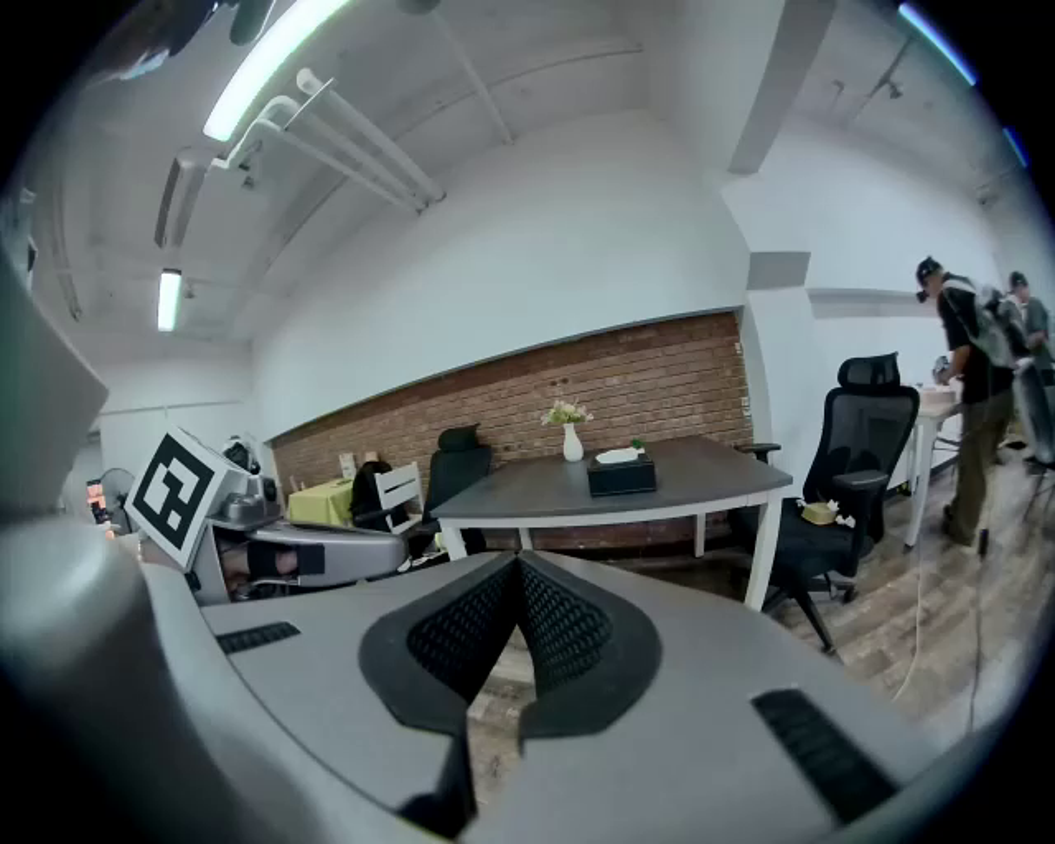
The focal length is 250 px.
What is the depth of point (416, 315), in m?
1.544
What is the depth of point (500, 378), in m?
1.564
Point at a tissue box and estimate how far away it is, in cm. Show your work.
Position in the image: (635, 475)
Endpoints: (589, 478), (655, 471)
Apparent size = √((655 − 589)² + (478 − 471)²) = 66 px
Physical size ≈ 20.2 cm
Depth = focal length × physical size ÷ apparent size = 250 × 20.2 ÷ 66 = 76.5 cm
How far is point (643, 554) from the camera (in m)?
1.398
